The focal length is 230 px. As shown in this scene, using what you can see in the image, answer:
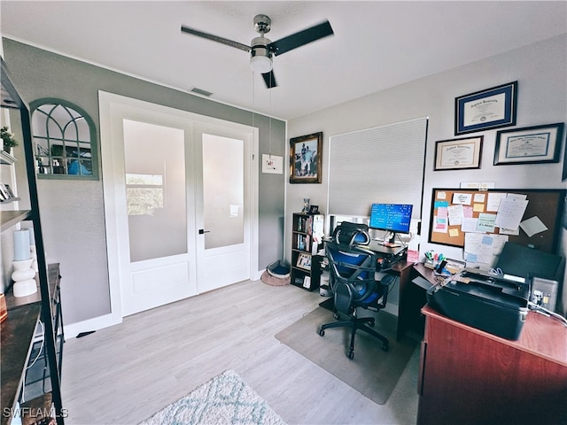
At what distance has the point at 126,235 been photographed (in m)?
2.46

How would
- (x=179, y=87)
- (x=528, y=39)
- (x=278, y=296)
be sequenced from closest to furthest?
(x=528, y=39)
(x=179, y=87)
(x=278, y=296)

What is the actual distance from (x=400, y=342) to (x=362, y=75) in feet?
8.75

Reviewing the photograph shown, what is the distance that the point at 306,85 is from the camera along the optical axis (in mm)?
2539

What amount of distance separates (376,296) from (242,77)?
2.55m

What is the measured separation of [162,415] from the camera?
145 cm

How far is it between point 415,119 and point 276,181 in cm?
211

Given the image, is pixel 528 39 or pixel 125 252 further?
pixel 125 252

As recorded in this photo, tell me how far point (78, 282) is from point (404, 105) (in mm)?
3790

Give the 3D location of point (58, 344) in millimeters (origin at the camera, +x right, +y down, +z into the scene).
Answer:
(-1865, 1100, 1887)

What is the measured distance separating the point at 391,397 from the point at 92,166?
3.22 metres

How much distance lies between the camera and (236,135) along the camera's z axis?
3.29 m

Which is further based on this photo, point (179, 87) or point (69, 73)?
point (179, 87)

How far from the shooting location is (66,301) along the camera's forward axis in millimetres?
2156

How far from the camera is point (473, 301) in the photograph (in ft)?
3.69

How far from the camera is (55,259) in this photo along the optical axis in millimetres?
2078

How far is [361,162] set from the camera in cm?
291

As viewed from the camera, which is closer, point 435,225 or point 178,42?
point 178,42

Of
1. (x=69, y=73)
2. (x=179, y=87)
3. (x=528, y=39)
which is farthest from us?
(x=179, y=87)

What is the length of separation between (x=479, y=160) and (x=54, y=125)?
382 cm

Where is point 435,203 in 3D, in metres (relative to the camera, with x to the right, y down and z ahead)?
(1.53, -0.09, 2.29)

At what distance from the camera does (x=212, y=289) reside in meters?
3.23

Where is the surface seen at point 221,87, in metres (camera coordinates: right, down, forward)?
(-0.72, -1.44, 2.61)
